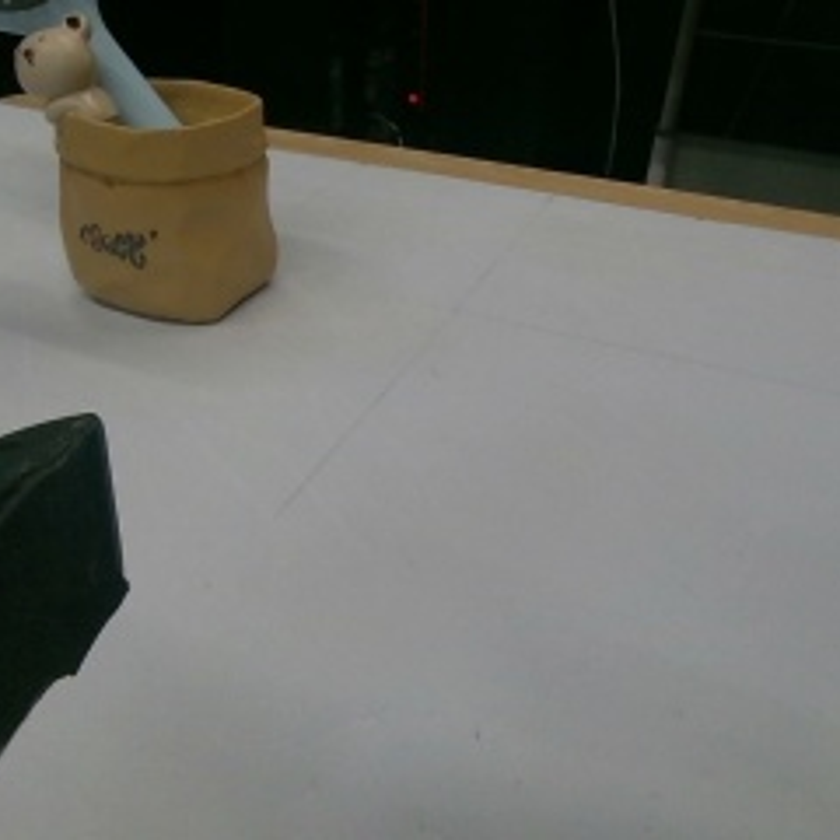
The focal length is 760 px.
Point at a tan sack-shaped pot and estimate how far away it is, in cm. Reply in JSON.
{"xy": [166, 218], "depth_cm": 27.4}
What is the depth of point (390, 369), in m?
0.277
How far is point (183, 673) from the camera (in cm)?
17.3
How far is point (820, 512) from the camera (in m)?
0.218
